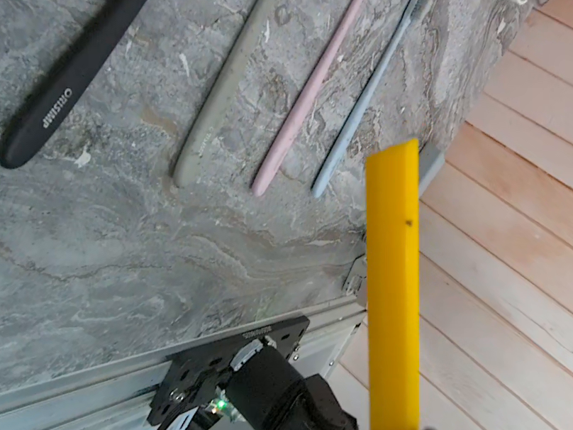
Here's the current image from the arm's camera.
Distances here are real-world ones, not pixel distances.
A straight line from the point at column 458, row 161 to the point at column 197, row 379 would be 45.8 centimetres long.
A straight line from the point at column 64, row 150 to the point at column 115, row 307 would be 12.2 centimetres long.
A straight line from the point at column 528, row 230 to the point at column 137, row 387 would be 51.7 centimetres long.
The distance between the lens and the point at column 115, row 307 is 33.7 centimetres.
